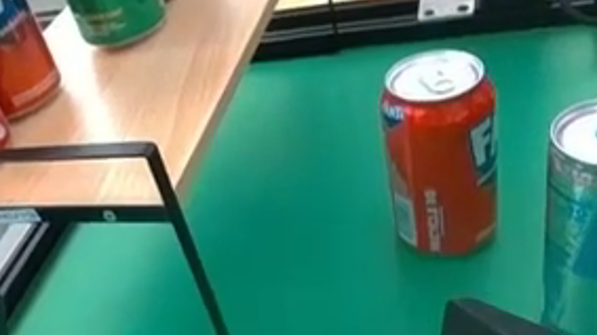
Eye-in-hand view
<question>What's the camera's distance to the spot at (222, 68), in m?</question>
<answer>approx. 0.429m</answer>
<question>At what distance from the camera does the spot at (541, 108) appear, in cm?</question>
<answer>approx. 58.5cm</answer>
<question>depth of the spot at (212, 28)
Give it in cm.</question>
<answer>approx. 47.7cm</answer>
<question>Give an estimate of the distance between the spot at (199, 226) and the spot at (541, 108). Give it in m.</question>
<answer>approx. 0.284m</answer>
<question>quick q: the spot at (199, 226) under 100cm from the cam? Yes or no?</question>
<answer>yes</answer>
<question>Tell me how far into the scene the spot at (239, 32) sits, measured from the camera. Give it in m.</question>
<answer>approx. 0.463m</answer>
